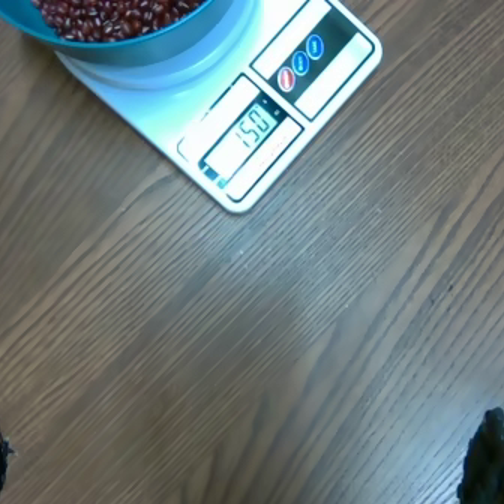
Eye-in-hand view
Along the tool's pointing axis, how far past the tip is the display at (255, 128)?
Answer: About 26.0 cm, forward only.
